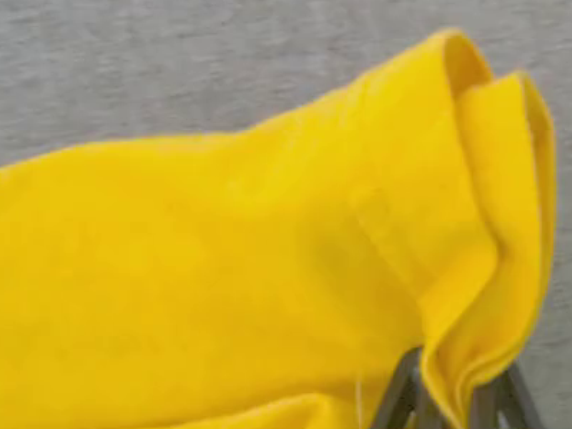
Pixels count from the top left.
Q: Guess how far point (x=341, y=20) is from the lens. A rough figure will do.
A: Its depth is about 6 in.
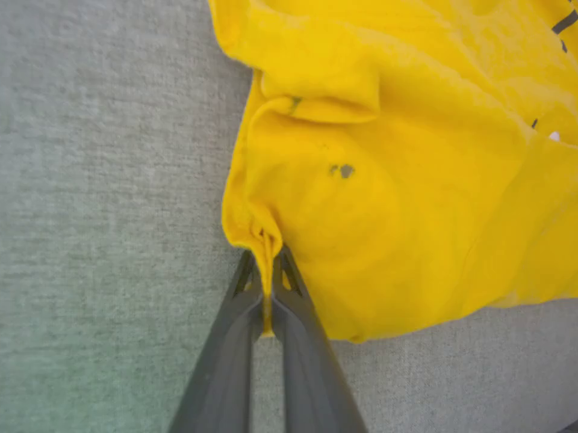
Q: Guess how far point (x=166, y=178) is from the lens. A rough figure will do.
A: Its depth is about 3 in.
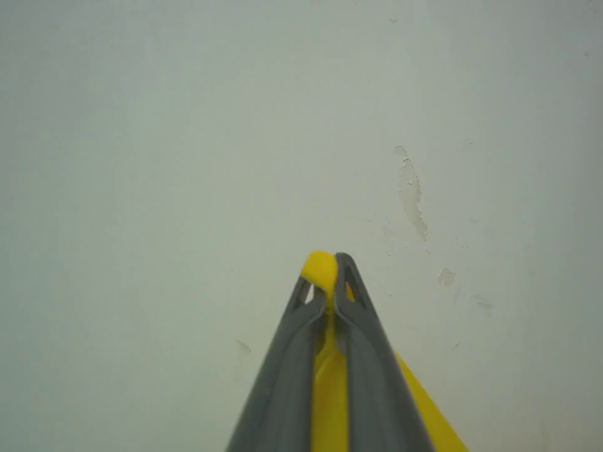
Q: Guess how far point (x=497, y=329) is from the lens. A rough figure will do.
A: Its depth is about 11 in.
